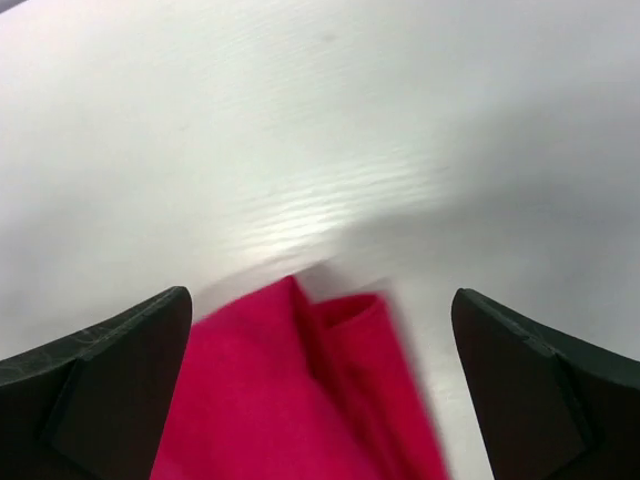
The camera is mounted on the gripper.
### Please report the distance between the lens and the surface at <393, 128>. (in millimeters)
Close to 210mm.

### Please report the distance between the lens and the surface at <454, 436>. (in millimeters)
Close to 225mm.

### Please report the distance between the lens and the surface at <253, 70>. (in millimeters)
Close to 224mm.

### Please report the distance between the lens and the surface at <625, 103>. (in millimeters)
Close to 185mm.

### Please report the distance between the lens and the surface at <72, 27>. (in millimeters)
Close to 247mm.

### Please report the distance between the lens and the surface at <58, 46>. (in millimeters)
Close to 251mm.

